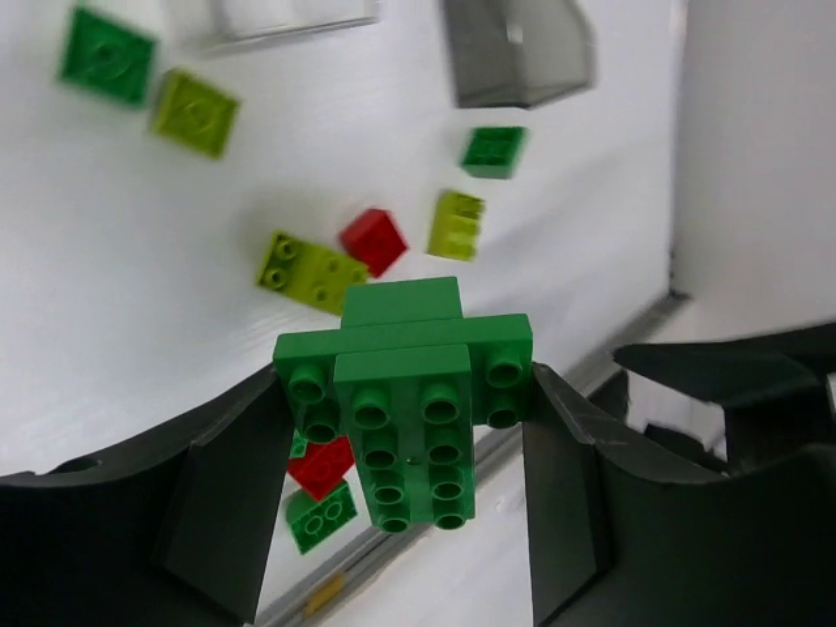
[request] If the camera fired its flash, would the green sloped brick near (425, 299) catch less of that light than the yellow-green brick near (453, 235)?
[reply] No
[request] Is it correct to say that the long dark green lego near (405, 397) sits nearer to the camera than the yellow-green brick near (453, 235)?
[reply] Yes
